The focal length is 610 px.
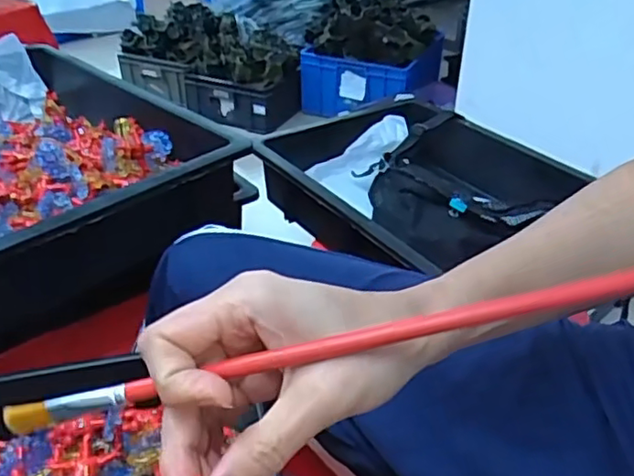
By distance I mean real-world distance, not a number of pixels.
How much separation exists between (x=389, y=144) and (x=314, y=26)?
1.639 m

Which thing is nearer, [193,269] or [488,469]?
[488,469]

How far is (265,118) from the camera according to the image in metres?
2.267

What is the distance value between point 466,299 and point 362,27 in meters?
2.063

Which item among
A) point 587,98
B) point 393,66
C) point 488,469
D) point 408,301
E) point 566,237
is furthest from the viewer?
point 393,66

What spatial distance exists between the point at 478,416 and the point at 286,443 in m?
0.249

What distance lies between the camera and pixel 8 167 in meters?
0.663

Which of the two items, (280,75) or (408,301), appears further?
(280,75)

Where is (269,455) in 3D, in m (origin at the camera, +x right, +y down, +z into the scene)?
(-0.017, 0.079, 0.223)

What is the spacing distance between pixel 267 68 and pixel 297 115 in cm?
23.1

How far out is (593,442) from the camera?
0.414 meters

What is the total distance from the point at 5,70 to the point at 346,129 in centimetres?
48.2

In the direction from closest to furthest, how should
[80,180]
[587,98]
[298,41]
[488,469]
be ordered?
[488,469]
[80,180]
[587,98]
[298,41]

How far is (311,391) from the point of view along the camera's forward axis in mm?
229

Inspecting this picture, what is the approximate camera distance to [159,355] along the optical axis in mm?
226

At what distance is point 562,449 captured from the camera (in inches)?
16.49

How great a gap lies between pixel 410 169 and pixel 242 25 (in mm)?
2152

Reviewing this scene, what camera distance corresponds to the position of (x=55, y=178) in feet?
2.034

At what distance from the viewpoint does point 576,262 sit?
0.973 feet

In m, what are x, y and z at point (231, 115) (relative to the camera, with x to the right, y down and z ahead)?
(-0.320, -0.455, 2.300)

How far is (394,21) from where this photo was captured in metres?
2.232

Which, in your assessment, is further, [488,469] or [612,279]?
[488,469]

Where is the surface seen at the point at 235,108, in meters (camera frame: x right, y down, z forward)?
(-0.303, -0.484, 2.306)
